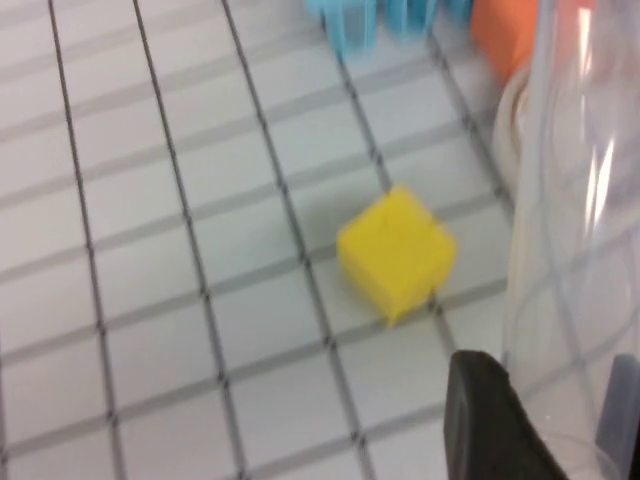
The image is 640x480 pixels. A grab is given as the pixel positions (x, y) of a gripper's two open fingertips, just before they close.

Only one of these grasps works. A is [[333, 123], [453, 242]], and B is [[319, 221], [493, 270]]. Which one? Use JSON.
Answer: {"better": "B", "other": "finger_hits_object"}

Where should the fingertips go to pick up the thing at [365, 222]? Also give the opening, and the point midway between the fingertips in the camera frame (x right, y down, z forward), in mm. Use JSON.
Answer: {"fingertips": [[340, 306], [445, 225]], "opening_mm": 59, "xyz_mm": [32, 8, 263]}

